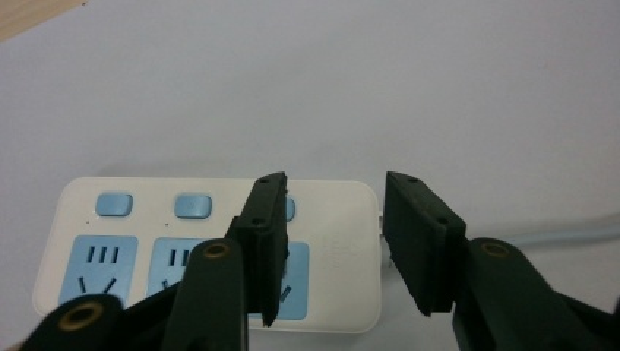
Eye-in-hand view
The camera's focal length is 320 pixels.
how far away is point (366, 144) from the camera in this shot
Maybe 19.9 cm.

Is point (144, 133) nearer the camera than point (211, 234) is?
no

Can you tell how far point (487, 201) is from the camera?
18.4 cm from the camera.

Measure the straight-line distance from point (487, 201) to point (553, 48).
Estimated: 12.3 cm.

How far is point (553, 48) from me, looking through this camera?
That's 21.4 cm.

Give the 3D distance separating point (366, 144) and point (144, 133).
It comes to 14.6 cm.

